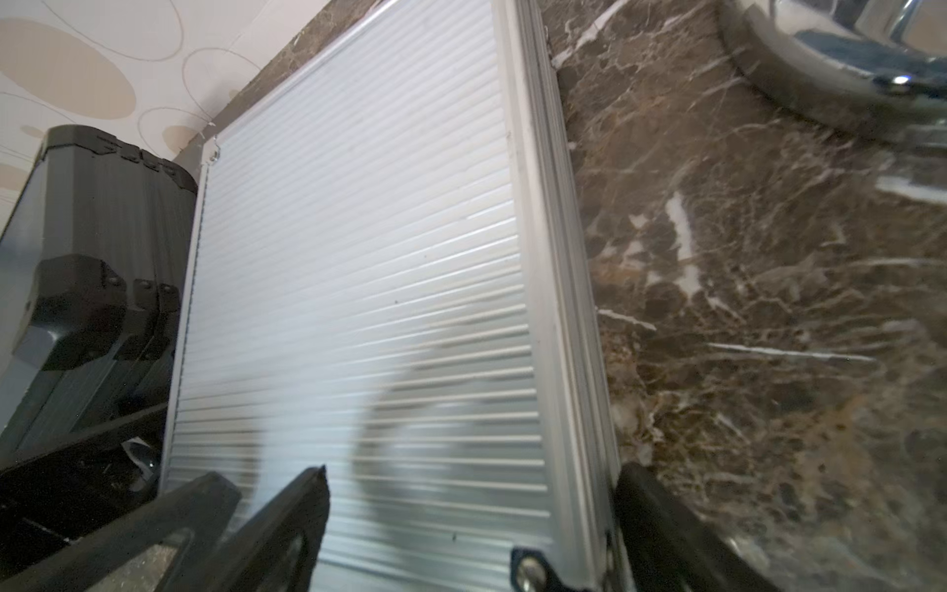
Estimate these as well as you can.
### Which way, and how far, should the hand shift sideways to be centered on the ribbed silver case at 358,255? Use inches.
left by 1.6

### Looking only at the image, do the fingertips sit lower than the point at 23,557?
no

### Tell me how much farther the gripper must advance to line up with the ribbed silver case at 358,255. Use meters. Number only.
0.050

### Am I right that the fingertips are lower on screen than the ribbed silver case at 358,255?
yes

